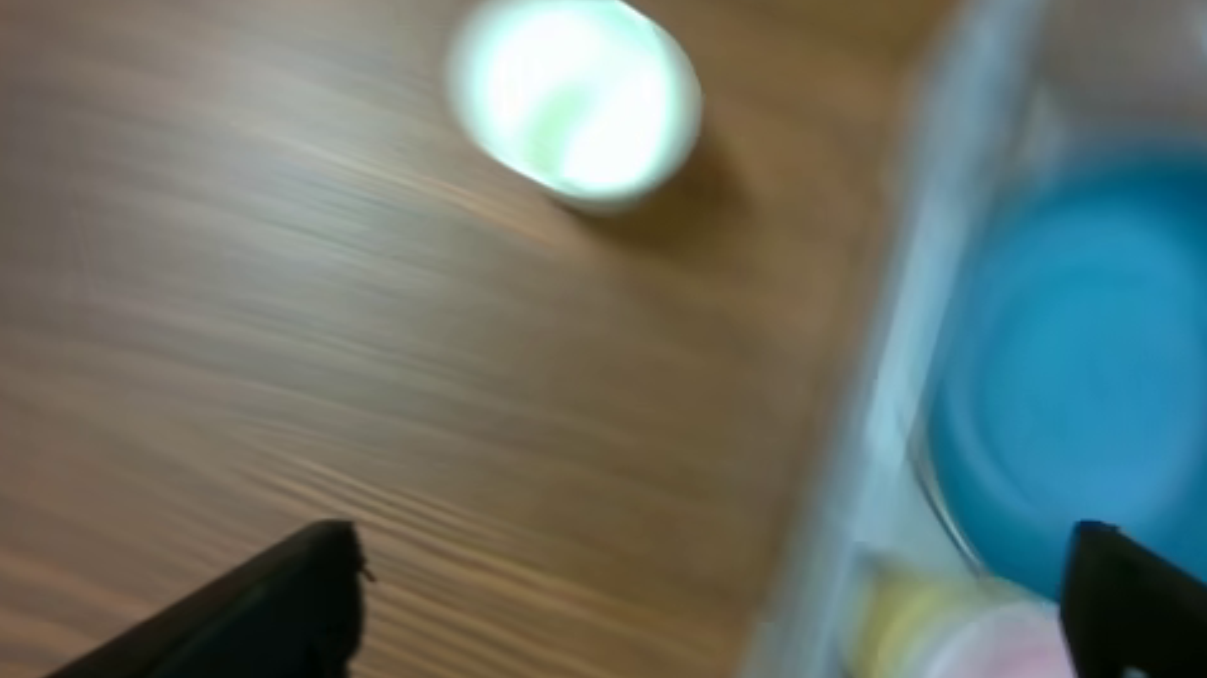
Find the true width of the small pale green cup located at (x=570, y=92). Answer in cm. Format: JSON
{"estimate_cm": 7.6}

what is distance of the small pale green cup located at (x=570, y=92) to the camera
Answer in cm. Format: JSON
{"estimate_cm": 30.6}

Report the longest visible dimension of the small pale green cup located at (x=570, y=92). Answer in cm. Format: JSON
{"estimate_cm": 12.4}

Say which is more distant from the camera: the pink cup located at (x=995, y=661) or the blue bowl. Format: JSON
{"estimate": "blue bowl"}

